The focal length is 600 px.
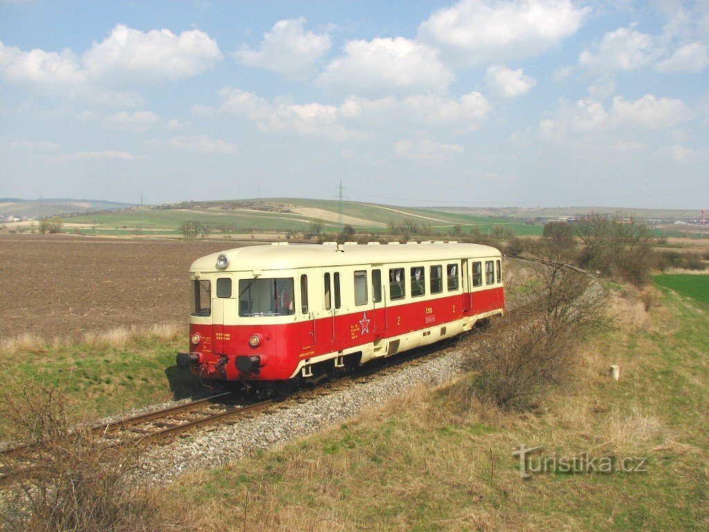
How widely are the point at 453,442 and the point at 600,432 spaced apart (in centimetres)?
278

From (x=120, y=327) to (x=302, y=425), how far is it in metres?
9.44

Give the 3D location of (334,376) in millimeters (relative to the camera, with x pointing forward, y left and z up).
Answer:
(13812, 471, -2546)

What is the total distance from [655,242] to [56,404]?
56.7 metres

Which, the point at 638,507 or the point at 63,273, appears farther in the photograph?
the point at 63,273

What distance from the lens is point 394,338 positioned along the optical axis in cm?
1457

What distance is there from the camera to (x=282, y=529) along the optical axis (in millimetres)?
6094

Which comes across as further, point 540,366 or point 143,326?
point 143,326

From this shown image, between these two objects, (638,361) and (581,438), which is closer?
(581,438)

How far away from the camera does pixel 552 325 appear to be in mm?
13836

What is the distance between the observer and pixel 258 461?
8672mm

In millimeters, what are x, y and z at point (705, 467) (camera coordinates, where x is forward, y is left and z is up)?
(8828, -5167, -2974)

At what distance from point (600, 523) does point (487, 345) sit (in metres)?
5.89

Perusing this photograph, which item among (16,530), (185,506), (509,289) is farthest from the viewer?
(509,289)

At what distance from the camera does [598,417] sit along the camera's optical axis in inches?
460

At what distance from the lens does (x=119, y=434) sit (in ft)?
31.8

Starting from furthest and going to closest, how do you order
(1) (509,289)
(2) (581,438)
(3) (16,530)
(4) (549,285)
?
(1) (509,289) → (4) (549,285) → (2) (581,438) → (3) (16,530)

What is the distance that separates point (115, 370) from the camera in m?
13.2

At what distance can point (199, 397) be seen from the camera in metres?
12.7

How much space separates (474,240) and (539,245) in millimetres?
6169

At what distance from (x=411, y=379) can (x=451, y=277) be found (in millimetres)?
4104

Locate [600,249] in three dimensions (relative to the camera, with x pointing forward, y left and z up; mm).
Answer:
(45562, -18717, 1290)

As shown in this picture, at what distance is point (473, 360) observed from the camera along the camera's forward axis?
13031 mm
